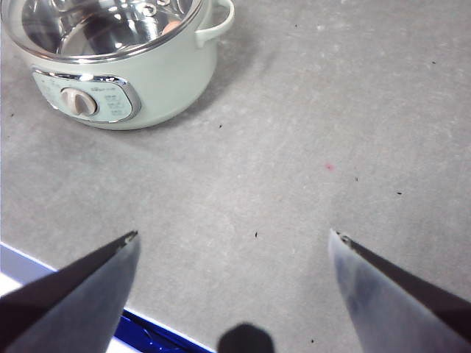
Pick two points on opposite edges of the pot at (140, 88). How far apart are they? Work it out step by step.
Real size ≈ 21.8 cm
Opposite edges: (28, 65), (215, 65)
Size in pixels = 215 - 28 = 187 px
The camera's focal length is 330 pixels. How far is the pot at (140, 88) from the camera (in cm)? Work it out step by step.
Distance = focal length · real size / size in pixels = 330 · 21.8 / 187 = 38.5 cm
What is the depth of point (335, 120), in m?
0.461
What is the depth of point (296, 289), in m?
0.358
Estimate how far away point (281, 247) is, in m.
0.379
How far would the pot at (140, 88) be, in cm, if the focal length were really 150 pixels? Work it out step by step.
Distance = focal length · real size / size in pixels = 150 · 21.8 / 187 = 17.5 cm
